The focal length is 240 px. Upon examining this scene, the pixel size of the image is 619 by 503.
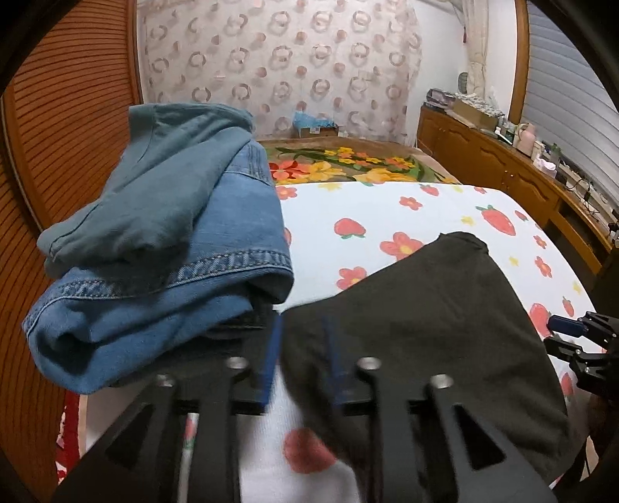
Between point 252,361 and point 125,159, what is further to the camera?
point 125,159

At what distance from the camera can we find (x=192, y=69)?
3.666ft

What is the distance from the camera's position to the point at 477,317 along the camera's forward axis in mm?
143

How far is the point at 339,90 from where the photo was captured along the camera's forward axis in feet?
4.525

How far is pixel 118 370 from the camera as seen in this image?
3.29 inches

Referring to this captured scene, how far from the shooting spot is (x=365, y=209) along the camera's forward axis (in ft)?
0.854

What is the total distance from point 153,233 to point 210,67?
178.2 centimetres

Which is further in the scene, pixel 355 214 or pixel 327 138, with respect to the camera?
pixel 327 138

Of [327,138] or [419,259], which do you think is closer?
[419,259]

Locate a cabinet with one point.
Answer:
(503, 174)

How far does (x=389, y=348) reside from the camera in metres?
0.136

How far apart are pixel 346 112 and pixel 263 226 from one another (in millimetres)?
1778

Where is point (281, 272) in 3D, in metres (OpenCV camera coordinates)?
(-0.011, 0.006, 0.117)

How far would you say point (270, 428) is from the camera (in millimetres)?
111

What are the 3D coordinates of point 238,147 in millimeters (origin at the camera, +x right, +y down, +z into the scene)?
(-51, -86, 165)

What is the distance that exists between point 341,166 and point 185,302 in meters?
0.953

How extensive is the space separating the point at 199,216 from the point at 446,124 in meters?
1.854

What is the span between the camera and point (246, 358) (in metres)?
0.081
